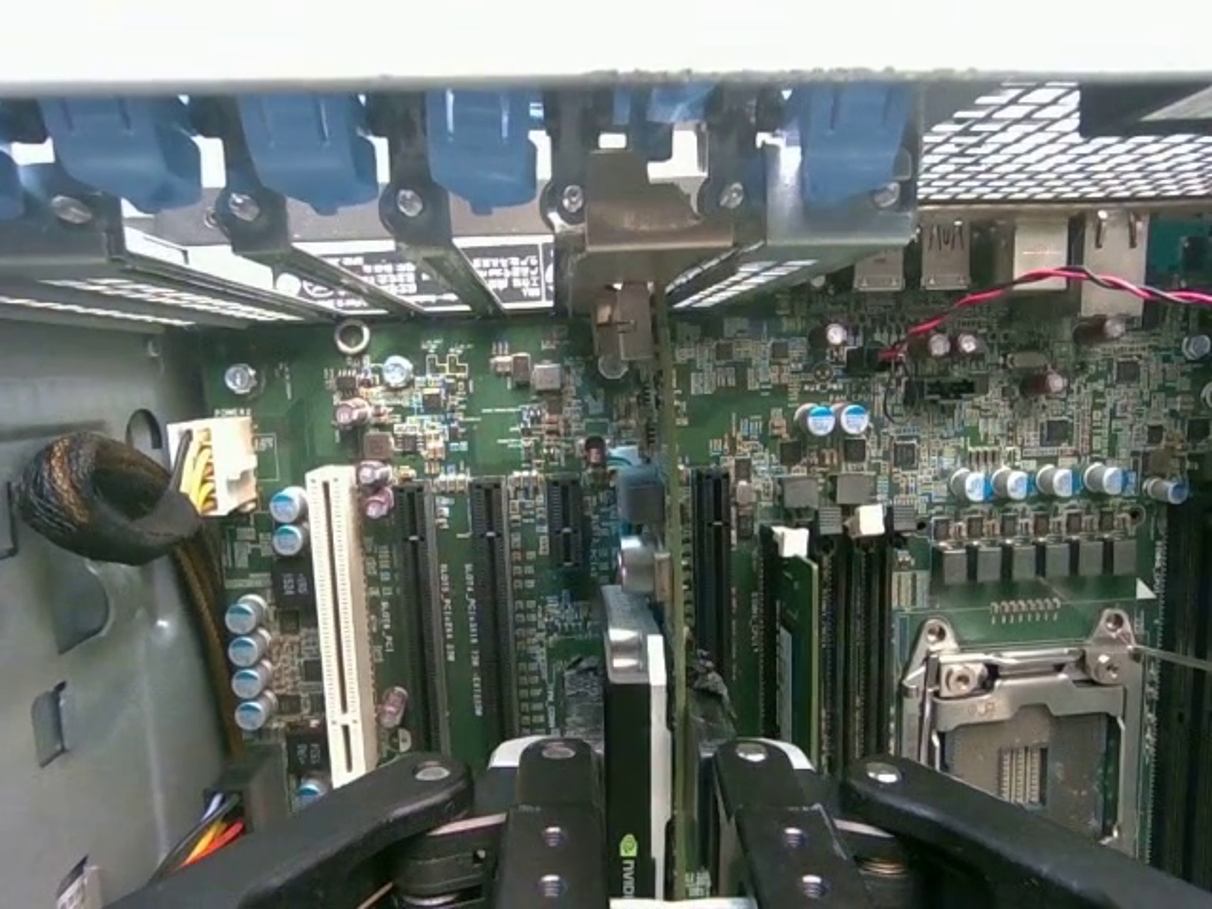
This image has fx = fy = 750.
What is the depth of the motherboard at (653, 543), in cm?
22.4
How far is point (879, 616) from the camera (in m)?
0.22
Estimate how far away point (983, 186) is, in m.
0.16
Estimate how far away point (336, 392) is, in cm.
20.8
